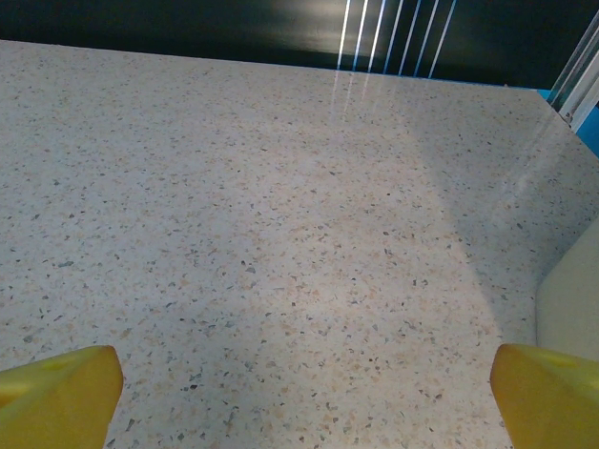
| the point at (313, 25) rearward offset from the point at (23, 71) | 0.056 m |
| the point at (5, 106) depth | 0.305 m |
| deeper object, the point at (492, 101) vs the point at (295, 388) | The point at (492, 101) |
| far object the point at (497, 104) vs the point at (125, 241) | The point at (497, 104) |
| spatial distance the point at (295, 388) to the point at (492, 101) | 0.372 m |
